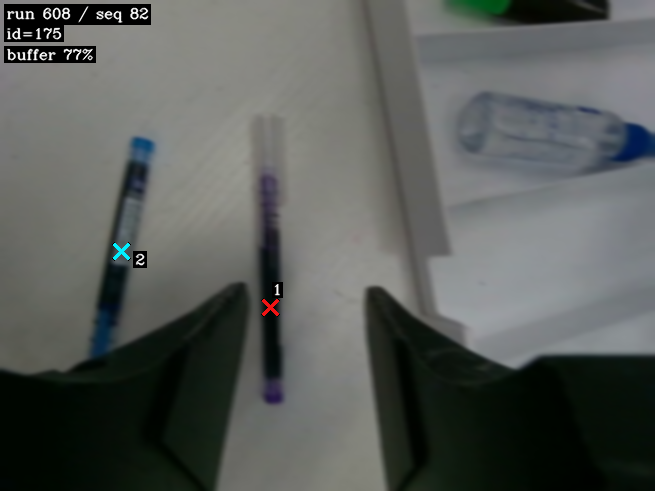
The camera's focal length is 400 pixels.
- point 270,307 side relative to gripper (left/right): left
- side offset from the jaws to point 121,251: left 0.082 m
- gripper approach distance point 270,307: 0.021 m
